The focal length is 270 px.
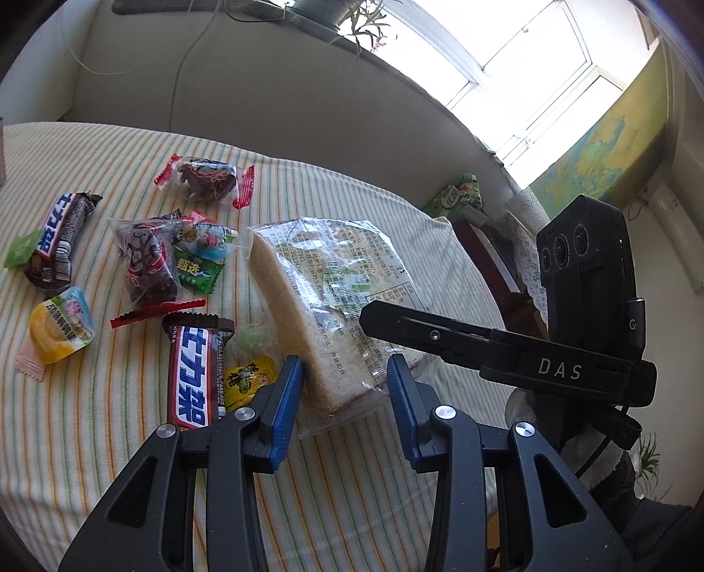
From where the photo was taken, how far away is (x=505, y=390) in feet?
0.933

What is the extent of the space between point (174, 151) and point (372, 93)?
1.748ft

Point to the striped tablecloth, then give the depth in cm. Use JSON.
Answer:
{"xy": [308, 475], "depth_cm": 12.3}

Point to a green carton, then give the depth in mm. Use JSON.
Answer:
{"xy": [458, 198], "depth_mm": 840}

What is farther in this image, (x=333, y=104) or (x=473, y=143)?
(x=473, y=143)

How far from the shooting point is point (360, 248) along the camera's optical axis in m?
0.167

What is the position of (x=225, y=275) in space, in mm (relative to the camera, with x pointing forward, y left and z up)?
(170, 81, 11)

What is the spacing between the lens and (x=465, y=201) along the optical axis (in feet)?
2.623

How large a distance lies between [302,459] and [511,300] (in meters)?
0.920

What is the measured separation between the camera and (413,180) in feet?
2.703

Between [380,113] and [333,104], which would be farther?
[380,113]

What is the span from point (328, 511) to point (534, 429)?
117mm

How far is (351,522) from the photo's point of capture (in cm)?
11.4

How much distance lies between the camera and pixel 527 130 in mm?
1458

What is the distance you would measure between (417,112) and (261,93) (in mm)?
409

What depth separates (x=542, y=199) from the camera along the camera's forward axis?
3.285ft

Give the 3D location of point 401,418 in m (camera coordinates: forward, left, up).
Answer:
(0.084, -0.019, -0.043)

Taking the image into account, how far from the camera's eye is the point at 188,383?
0.102 meters

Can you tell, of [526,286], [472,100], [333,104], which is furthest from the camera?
[472,100]
